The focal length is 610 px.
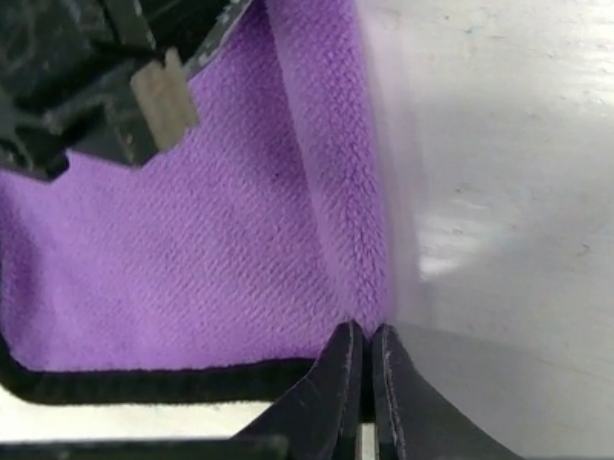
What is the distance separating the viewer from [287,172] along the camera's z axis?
0.493 feet

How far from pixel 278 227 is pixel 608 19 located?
0.287 ft

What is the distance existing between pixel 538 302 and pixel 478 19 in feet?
0.212

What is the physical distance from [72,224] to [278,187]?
6.6 cm

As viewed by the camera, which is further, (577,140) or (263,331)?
(263,331)

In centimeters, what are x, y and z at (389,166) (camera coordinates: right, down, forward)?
(2.0, -1.5, 14.6)

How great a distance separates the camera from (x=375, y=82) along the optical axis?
14.5cm

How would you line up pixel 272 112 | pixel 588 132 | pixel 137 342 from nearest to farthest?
pixel 588 132, pixel 272 112, pixel 137 342

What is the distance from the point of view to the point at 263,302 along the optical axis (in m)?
0.159

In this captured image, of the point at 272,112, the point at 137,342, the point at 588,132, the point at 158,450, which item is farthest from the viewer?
the point at 137,342

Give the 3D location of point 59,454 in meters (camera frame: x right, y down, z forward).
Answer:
(-0.014, 0.013, 0.035)

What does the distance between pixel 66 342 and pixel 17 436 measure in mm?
73

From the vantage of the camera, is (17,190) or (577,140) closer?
(577,140)

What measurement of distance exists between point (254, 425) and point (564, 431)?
0.279 feet

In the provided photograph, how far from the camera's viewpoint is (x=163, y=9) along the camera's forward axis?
0.315 ft

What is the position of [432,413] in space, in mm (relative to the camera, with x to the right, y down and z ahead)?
(19, 27, 87)

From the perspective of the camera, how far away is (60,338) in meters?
0.186

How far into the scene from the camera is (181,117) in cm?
6.6

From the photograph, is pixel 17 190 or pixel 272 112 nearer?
pixel 272 112

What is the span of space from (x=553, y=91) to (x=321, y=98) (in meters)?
0.051

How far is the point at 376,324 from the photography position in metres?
0.143

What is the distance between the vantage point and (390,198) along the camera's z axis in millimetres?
147

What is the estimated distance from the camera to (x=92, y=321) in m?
0.182
